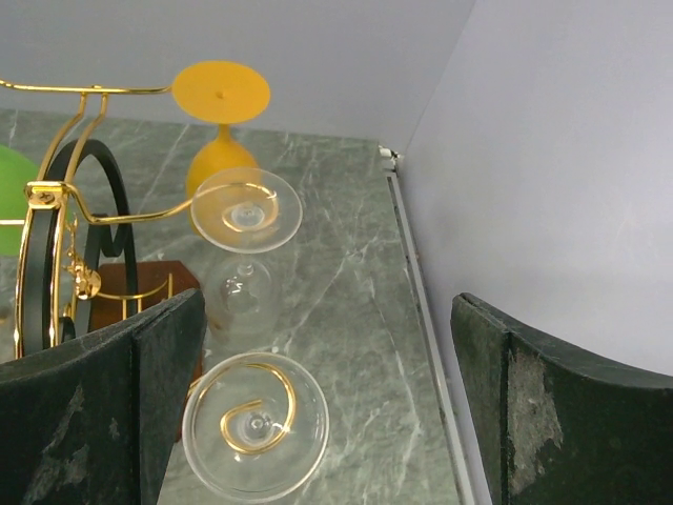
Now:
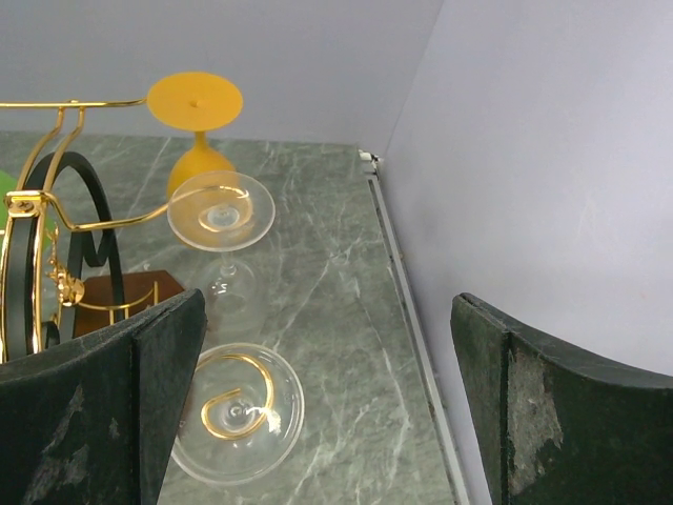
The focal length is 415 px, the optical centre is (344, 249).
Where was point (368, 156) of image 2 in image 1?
[388, 152]
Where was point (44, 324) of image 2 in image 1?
[61, 319]
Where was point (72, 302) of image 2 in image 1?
[88, 295]
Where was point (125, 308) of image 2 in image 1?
[138, 299]
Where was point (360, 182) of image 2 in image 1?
[379, 179]
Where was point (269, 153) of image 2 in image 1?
[288, 144]
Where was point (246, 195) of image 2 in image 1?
[273, 195]
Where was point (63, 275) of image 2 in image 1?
[80, 267]
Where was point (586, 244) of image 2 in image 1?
[620, 261]
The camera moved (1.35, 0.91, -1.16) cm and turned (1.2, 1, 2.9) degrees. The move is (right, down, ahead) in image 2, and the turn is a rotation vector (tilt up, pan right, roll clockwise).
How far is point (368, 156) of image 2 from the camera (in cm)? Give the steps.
In image 1: (388, 152)
Lens distortion: small
Without the rotation = (388, 152) rotated by (-1.2, -1, -2.9) degrees = (376, 159)
Shift in x = 376 - 368 = 8 px, too small to triangulate
Estimated depth: about 76.7 cm
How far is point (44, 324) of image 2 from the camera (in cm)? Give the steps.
In image 1: (61, 319)
Lens distortion: small
Without the rotation = (61, 319) rotated by (-1.2, -1, -2.9) degrees = (53, 344)
Shift in y = 344 - 324 = 20 px
Pixels from centre = 344 - 249 = 95 px
Depth = (focal length * move down - pixels from centre * move ahead) / shift = (415 * 0.91 - 95 * (-1.16)) / 20 = (377.65 - (-110.2)) / 20 = 487.85 / 20 = 24.4 cm
